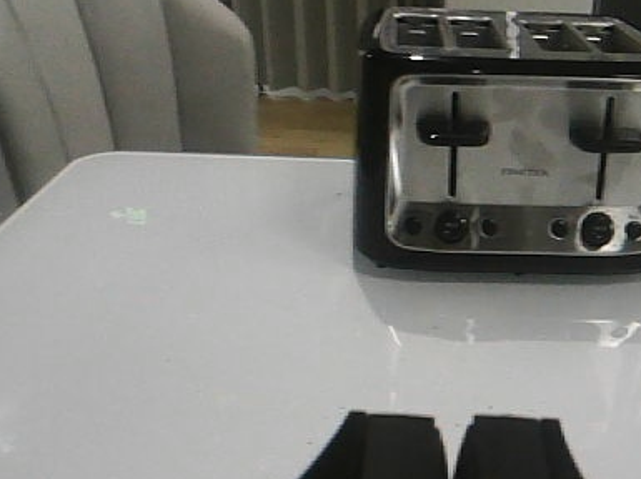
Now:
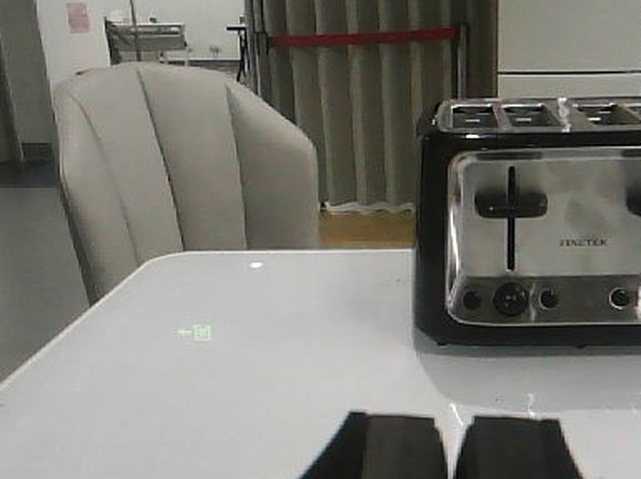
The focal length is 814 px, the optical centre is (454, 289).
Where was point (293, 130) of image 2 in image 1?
[228, 15]
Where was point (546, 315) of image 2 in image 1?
[487, 243]
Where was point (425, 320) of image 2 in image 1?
[365, 242]
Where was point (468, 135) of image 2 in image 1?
[412, 56]
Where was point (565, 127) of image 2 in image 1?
[512, 51]
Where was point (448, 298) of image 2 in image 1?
[389, 222]
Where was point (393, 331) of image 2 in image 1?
[333, 251]
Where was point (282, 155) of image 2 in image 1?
[216, 43]
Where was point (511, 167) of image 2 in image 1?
[455, 92]
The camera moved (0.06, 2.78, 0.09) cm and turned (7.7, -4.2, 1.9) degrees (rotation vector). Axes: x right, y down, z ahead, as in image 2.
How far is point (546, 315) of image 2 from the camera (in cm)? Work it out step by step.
In image 1: (487, 243)
Lens distortion: small
Corrected for the turn = (487, 243) rotated by (-7.7, 4.2, -1.9) degrees = (547, 351)
Shift in y = 351 − 315 = 36 px
Pixels from centre = 351 − 289 = 62 px
Depth = (focal length × move down − pixels from centre × move ahead) / shift = (814 × 2.78 − 62 × 0.09) / 36 = (2262.92 − 5.58) / 36 = 2257.34 / 36 = 62.7 cm
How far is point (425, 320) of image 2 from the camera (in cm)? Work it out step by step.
In image 1: (365, 242)
Lens distortion: small
Corrected for the turn = (365, 242) rotated by (-7.7, 4.2, -1.9) degrees = (425, 354)
Shift in y = 354 − 320 = 34 px
Pixels from centre = 354 − 289 = 65 px
Depth = (focal length × move down − pixels from centre × move ahead) / shift = (814 × 2.78 − 65 × 0.09) / 34 = (2262.92 − 5.85) / 34 = 2257.07 / 34 = 66.4 cm
